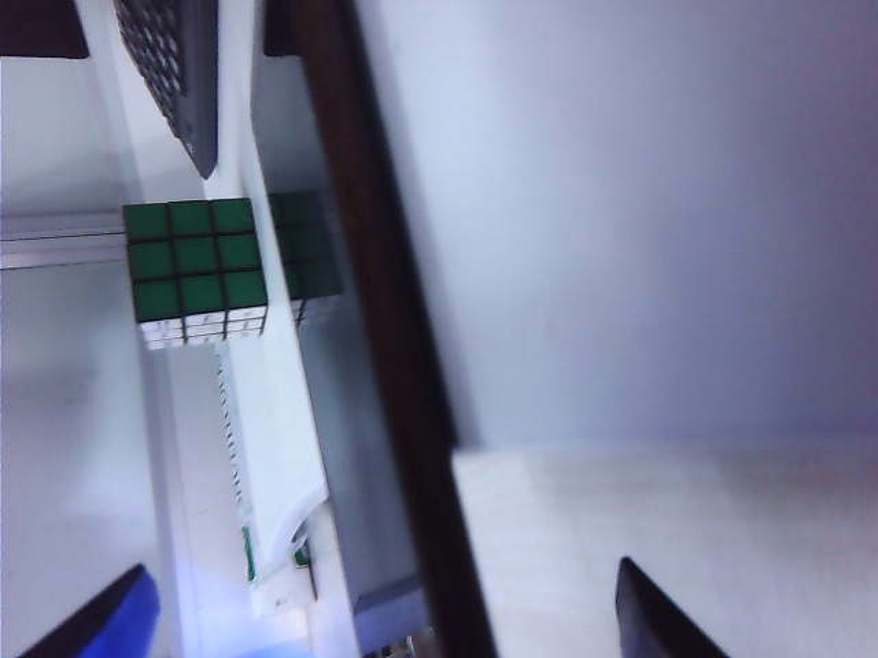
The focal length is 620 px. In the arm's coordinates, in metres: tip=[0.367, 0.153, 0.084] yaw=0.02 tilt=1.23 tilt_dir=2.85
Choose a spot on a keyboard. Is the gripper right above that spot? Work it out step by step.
Keyboard: at (169, 34)
Where the gripper would land: (760, 495)
Gap right in the picture ≈ -0.352 m
Gap up in the picture ≈ 0.129 m
Picture right, in the arm's axes = (cos(yaw), sin(yaw)) = (cos(0.02), sin(0.02)) = (1.000, 0.020)
Picture up, in the arm's axes = (-sin(yaw), cos(yaw)) = (-0.020, 1.000)
Move = gap right * picture right + gap up * picture up = -0.352 * (1.000, 0.020) + 0.129 * (-0.020, 1.000) = (-0.355, 0.122) m
Target = tip + move = (0.367, 0.153) + (-0.355, 0.122) = (0.012, 0.275) m
Distance to move = sqrt((-0.355)^2 + 0.122^2) = 0.375 m
Lined up (within 0.02 m)? 0.375 >= 0.02, so no
